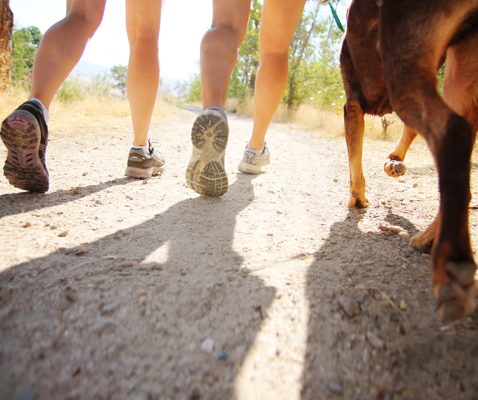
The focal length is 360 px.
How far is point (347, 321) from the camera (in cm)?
81.3
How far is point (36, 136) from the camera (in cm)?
99.4
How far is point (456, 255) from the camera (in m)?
0.782
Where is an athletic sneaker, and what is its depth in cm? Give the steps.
Position in the image: (208, 154)
Edges: (206, 195), (211, 107)
Span in pixels = sqrt((211 - 206)^2 + (195 - 107)^2) = 88 px
Real span ≈ 24.5 cm
Depth = focal length * real span / span in pixels = 360 * 24.5 / 88 = 100.2 cm
